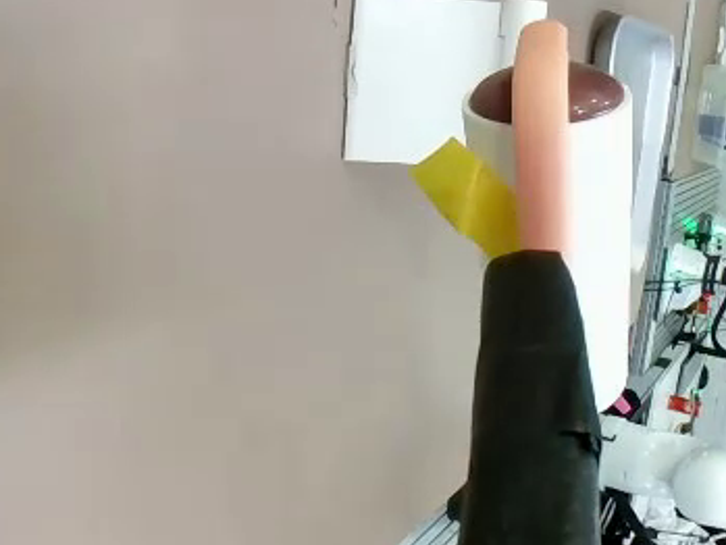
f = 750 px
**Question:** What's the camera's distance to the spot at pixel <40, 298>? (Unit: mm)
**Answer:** roughly 299 mm

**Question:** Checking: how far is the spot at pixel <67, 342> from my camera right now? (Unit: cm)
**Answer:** roughly 31.4 cm

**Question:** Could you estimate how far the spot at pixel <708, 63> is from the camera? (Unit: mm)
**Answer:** roughly 2068 mm

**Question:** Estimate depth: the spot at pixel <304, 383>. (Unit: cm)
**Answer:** roughly 46.7 cm

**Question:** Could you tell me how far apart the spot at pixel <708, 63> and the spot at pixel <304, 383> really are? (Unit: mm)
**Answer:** roughly 2049 mm

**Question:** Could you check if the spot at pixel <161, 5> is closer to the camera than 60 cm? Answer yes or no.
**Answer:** yes

